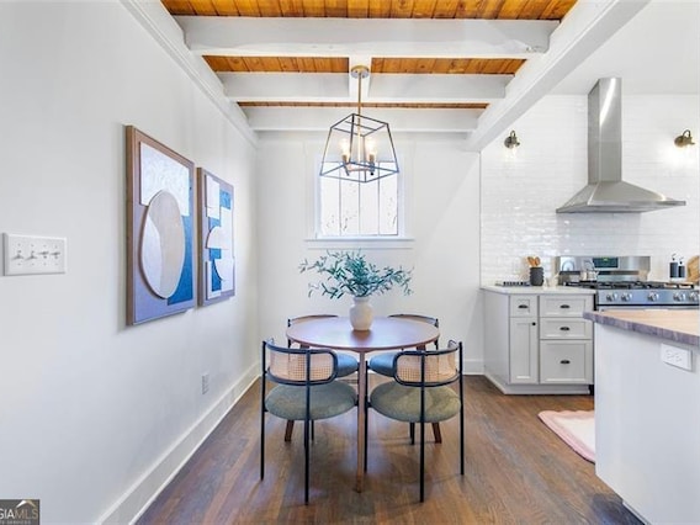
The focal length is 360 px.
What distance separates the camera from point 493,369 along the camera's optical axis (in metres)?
3.49

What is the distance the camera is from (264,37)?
2.09 meters

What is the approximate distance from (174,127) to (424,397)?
6.72ft

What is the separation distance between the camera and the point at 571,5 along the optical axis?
1.92 metres

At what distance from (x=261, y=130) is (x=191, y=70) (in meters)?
1.29

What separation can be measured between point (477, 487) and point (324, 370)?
1.03m

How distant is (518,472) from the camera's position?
6.64 feet

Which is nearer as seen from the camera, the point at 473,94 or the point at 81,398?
the point at 81,398

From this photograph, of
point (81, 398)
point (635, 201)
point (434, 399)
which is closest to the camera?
point (81, 398)

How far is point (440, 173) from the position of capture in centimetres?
376

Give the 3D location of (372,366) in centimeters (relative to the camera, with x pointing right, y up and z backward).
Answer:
(16, -73, -250)

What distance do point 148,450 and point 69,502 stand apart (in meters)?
0.49

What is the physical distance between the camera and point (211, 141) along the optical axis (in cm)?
260

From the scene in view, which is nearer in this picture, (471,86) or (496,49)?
(496,49)

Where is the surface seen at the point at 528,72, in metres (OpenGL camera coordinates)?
(1.19, 1.26, -2.35)

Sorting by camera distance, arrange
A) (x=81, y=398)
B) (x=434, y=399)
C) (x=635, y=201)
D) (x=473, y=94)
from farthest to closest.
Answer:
(x=635, y=201)
(x=473, y=94)
(x=434, y=399)
(x=81, y=398)

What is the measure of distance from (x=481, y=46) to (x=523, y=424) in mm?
2587

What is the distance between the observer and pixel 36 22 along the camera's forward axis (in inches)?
46.2

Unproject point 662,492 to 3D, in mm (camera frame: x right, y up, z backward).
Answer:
(1259, -925, -1410)

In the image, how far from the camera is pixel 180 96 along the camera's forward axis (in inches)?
84.6

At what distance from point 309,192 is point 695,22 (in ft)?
11.0

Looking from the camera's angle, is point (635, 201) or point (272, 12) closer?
point (272, 12)

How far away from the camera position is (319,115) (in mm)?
3396
